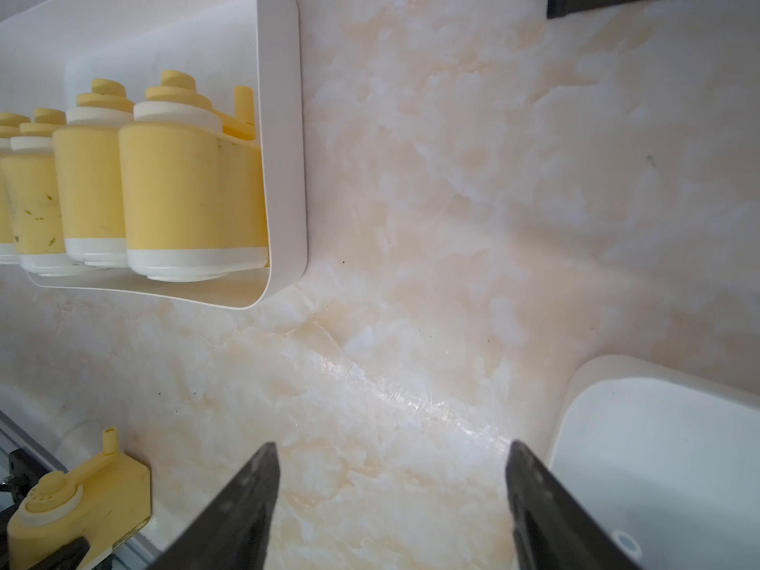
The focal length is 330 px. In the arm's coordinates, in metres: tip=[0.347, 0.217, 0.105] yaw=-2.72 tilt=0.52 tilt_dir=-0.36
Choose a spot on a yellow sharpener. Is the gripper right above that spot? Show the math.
Yellow sharpener: pixel (89, 502)
Spot straight below the gripper: (458, 362)
Offset right in the picture ≈ -0.282 m
Offset up in the picture ≈ -0.133 m
Picture right, in the arm's axes = (cos(yaw), sin(yaw)) = (cos(-2.72), sin(-2.72)) = (-0.912, -0.409)
Picture up, in the arm's axes = (-sin(yaw), cos(yaw)) = (0.409, -0.912)
Move = offset right × picture right + offset up × picture up = -0.282 × (-0.912, -0.409) + (-0.133) × (0.409, -0.912) = (0.203, 0.237) m
Goal = tip + move = (0.347, 0.217) + (0.203, 0.237) = (0.550, 0.454) m
Distance to move = √(0.203² + 0.237²) = 0.312 m
Lined up (within 0.02 m)? 0.312 ≥ 0.02, so no
